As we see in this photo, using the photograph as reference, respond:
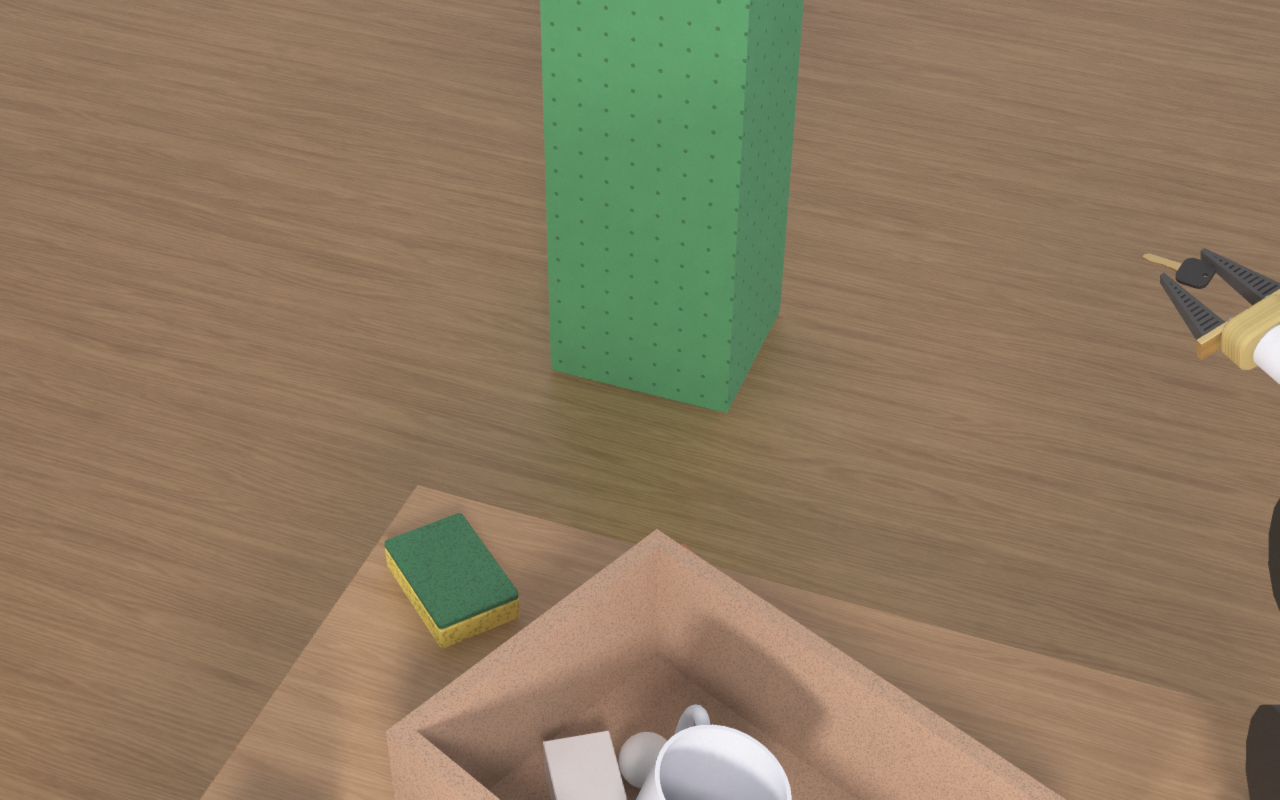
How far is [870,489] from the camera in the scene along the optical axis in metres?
2.555

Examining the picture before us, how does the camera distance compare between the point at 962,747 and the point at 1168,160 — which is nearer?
the point at 962,747

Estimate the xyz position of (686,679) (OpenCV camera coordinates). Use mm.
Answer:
(35, 212, 1332)

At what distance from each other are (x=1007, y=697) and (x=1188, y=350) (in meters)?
1.630

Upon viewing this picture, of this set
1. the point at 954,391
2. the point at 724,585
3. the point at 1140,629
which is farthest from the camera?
the point at 954,391

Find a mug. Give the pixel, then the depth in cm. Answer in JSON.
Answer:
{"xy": [713, 765], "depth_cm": 117.4}

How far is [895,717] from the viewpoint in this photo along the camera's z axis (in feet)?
3.835

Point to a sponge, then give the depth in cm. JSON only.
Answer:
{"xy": [452, 579], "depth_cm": 137.5}

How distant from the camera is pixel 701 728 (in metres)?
1.143

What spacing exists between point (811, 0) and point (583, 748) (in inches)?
107.30

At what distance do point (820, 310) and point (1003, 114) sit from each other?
741 millimetres

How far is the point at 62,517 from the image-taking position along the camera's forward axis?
8.182ft

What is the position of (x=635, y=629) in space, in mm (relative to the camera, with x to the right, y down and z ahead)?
(-3, 171, 1306)

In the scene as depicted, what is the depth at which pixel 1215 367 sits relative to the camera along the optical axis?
2.778 meters

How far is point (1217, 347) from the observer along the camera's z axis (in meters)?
1.366

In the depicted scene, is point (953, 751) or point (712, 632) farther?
point (712, 632)

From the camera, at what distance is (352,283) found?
2926 mm

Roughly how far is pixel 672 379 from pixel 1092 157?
1.060 m

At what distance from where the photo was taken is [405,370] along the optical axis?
9.032 feet
